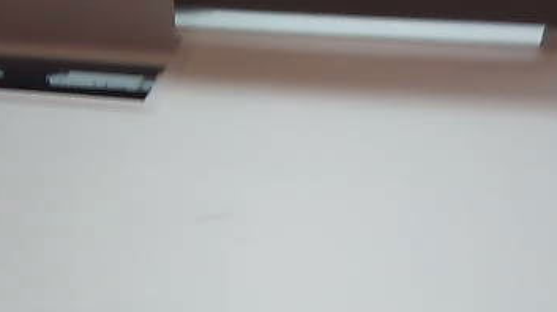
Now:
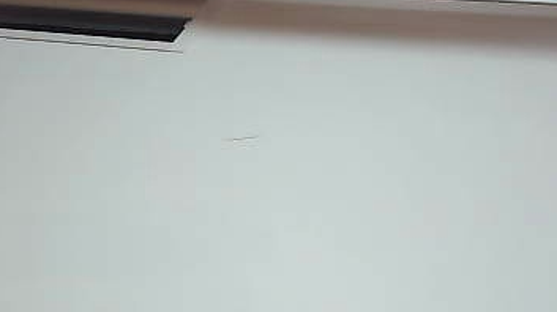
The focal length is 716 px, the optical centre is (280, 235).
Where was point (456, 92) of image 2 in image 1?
[430, 154]
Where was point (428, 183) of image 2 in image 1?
[403, 266]
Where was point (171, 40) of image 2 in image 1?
[142, 97]
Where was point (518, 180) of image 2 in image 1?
[491, 260]
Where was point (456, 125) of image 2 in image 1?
[430, 194]
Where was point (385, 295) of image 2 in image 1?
out of view
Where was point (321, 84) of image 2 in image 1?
[294, 147]
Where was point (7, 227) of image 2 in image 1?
out of view
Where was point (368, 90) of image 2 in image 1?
[342, 154]
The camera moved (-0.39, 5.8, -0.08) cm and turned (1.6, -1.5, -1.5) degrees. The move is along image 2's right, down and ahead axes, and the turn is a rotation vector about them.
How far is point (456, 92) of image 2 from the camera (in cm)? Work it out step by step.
Same point in image 1: (430, 154)
Lens distortion: small
With the camera's turn undone = (430, 154) rotated by (-1.6, 1.5, 1.5) degrees = (451, 178)
Disparity in y = 178 - 92 = 86 px
Pixels from centre = 178 - 235 = -57 px
Depth = (focal length * move down - pixels from centre * move ahead) / disparity = (716 * 5.8 - (-57) * (-0.08)) / 86 = (4152.8 - 4.56) / 86 = 4148.24 / 86 = 48.2 cm
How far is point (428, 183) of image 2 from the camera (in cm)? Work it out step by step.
Same point in image 1: (403, 266)
Lens distortion: small
With the camera's turn undone = (403, 266) rotated by (-1.6, 1.5, 1.5) degrees = (421, 290)
Disparity in y = 290 - 183 = 107 px
Pixels from centre = 290 - 235 = 55 px
Depth = (focal length * move down - pixels from centre * move ahead) / disparity = (716 * 5.8 - 55 * (-0.08)) / 107 = (4152.8 - (-4.4)) / 107 = 4157.2 / 107 = 38.9 cm
